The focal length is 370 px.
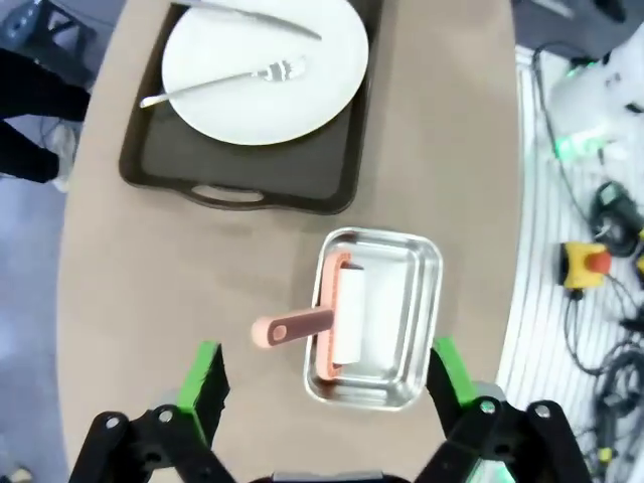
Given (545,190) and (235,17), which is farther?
(545,190)

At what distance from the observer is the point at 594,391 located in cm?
56.2

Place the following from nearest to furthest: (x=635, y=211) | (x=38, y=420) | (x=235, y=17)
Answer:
(x=235, y=17) → (x=635, y=211) → (x=38, y=420)

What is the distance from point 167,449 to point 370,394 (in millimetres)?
339

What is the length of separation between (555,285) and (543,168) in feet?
0.706

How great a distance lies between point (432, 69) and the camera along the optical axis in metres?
0.430

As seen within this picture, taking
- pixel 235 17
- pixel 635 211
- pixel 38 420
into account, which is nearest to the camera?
pixel 235 17

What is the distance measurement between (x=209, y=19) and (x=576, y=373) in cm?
86.3

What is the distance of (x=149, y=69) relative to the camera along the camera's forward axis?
393 millimetres

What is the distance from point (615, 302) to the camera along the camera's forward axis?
22.37 inches

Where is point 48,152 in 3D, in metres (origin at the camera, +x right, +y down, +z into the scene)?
(-1.018, -0.354, 1.062)

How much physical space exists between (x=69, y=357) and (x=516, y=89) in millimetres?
735

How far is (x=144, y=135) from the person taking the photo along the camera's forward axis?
1.342ft

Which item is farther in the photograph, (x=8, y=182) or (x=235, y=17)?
(x=8, y=182)

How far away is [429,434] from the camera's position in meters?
0.415

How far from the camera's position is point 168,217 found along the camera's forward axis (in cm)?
41.8

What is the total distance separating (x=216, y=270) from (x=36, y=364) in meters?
1.524

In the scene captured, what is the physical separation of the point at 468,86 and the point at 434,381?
436mm

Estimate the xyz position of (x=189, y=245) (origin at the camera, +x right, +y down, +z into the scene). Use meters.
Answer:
(-0.157, -0.003, 0.417)

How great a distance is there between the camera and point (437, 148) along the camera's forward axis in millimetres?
425

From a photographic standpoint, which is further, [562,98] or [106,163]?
[562,98]

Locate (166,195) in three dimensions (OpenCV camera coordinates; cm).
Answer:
(-19.0, -6.3, 41.8)

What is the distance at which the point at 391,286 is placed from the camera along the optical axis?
41.7cm
